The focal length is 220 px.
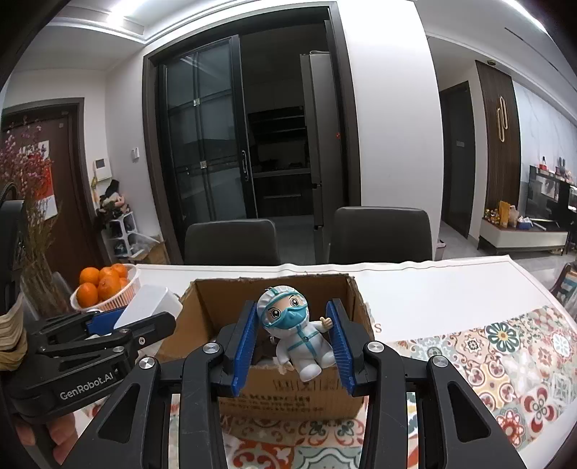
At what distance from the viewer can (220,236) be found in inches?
29.20

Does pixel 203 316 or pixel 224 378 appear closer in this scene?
pixel 224 378

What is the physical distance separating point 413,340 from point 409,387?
0.346 metres

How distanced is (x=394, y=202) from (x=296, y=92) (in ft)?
8.287

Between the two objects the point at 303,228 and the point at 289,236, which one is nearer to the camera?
the point at 289,236

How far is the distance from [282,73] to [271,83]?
22.6cm

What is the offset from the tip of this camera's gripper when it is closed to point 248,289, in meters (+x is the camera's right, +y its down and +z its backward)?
(-0.063, 0.021, -0.178)

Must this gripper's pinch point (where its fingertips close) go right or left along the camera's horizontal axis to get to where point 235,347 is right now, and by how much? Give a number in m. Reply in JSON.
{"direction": "left", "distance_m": 0.022}

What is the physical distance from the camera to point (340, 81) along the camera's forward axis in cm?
106.2

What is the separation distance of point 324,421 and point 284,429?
5.4cm

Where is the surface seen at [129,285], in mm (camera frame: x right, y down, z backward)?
(-422, 97, -459)

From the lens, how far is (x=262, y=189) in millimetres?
3319

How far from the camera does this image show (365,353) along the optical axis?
0.237 ft

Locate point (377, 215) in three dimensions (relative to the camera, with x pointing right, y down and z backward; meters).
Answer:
(0.303, -0.116, -0.743)

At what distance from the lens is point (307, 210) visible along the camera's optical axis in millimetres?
3343

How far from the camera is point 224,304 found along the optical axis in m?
0.323

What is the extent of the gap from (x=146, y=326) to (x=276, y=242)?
0.595 meters

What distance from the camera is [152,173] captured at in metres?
1.428

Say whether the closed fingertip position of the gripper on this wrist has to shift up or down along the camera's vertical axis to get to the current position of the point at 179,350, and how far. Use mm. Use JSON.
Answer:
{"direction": "down", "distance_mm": 93}

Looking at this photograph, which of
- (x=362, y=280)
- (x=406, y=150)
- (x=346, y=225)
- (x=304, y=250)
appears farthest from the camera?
(x=304, y=250)

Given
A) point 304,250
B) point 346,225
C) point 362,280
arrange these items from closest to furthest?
point 362,280, point 346,225, point 304,250

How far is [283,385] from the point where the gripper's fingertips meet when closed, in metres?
0.105

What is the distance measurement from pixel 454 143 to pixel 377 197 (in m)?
2.475

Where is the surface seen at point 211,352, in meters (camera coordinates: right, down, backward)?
(-0.030, 0.038, -0.072)

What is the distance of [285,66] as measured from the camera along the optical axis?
2.465m

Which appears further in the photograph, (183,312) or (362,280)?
(362,280)

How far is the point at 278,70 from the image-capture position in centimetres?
251.7
